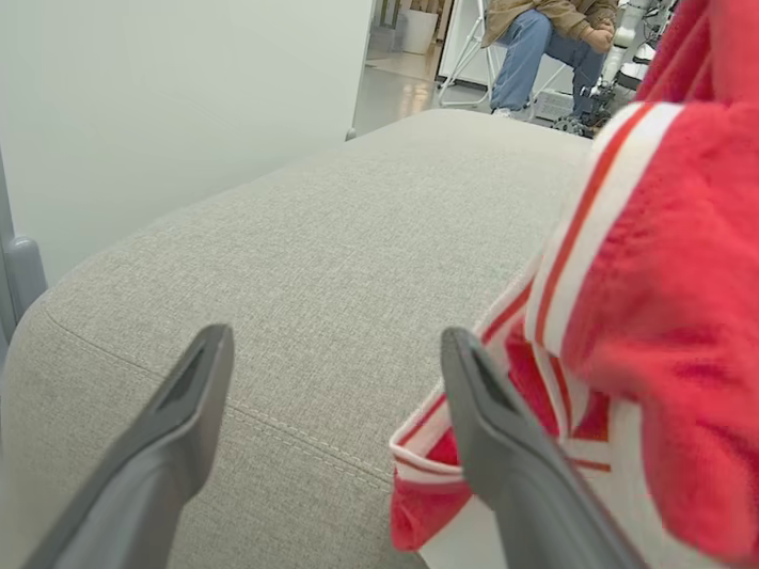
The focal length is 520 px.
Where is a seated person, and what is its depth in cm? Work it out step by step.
Pixel: (555, 0)
Endpoints: (486, 32), (614, 32)
Apparent span = 614 - 486 = 128 px
Actual span ≈ 52.0 cm
Distance = focal length * actual span / apparent span = 520 * 52.0 / 128 = 211.2 cm
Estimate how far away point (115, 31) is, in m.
0.614
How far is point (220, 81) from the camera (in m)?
0.809
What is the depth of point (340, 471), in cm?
27.3
